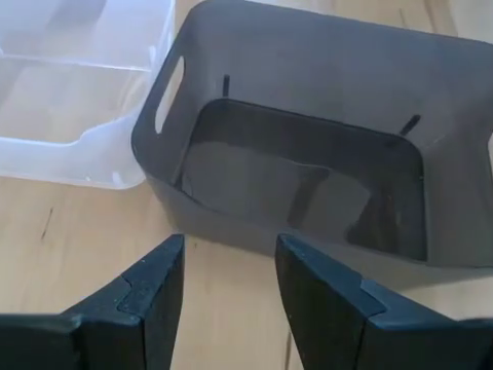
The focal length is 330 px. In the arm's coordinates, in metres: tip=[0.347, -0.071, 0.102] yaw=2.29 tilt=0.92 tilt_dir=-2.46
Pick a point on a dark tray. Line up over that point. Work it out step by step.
Dark tray: pixel (308, 175)
Going straight down, the gripper lands at: (207, 316)
Offset right in the image ≈ 0.078 m
Offset up in the image ≈ 0.101 m
Image right, in the arm's axes = (cos(yaw), sin(yaw)) = (cos(2.29), sin(2.29)) = (-0.659, 0.752)
Image up, in the arm's axes = (-sin(yaw), cos(yaw)) = (-0.752, -0.659)
Move = offset right × image right + offset up × image up = 0.078 × (-0.659, 0.752) + 0.101 × (-0.752, -0.659) = (-0.127, -0.008) m
New position = tip + move = (0.347, -0.071) + (-0.127, -0.008) = (0.220, -0.079) m
Length of the move = √((-0.127)² + (-0.008)²) = 0.127 m
Lined up to begin with (within 0.02 m)? 0.127 ≥ 0.02, so no
